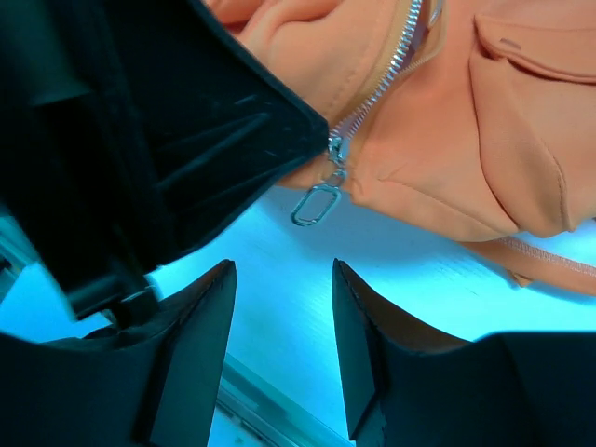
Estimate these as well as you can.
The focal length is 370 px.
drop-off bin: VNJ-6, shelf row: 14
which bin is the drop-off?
VNJ-6
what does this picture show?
a close-up from a gripper's camera of an orange fabric item with a metal zipper, with dark gripper parts around it and a bright blue surface below.
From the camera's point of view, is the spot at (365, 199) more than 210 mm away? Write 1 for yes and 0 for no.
0
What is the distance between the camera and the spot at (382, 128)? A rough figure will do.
I'd say 174 mm.
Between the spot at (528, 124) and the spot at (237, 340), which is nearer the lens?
The closer one is the spot at (528, 124).
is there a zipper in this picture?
yes, there is
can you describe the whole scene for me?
an orange fabric item with a silver zipper and a seamed flap lies across the top and right, over a bright blue surface. a big black pointed part comes in from the left, right up by the zipper, and two dark gripper fingers poke up from the bottom edge. there's a teal-blue edge running diagonally along the lower left.
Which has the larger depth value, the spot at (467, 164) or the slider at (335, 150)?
The spot at (467, 164) is the farther one.
